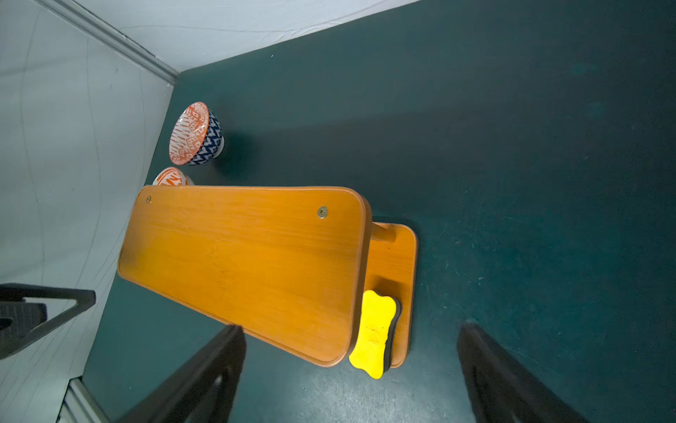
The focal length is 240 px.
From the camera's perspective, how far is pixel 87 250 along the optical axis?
1.753 feet

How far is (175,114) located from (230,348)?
2.375 ft

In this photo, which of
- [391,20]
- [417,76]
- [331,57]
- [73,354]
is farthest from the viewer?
[73,354]

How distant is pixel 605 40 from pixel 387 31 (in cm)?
24.9

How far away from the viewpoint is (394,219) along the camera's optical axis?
0.925 feet

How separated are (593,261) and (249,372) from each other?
0.40 metres

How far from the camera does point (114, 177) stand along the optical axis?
568 mm

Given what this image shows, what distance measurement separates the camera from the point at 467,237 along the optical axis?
0.24 metres

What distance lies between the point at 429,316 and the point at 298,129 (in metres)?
0.32

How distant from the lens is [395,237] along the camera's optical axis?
0.885 ft

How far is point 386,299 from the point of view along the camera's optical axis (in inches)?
9.32

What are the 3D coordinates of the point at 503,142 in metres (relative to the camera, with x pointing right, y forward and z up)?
(0.168, 0.248, 0.063)

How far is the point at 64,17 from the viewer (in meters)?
0.50

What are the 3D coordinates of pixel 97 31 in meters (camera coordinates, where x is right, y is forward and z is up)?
(-0.549, 0.529, 0.367)

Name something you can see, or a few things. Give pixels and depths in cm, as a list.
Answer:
- yellow eraser [373, 333]: 23.4 cm

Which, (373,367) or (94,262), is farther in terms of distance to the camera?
(94,262)

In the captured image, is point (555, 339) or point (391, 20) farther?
point (391, 20)

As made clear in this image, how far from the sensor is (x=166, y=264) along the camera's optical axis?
0.22 meters
